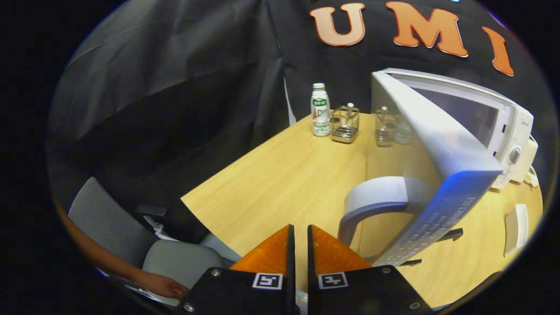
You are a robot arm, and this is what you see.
Prompt: Give the pixel coordinates of the table. Not visible? Then just say "missing".
Response: (283, 180)

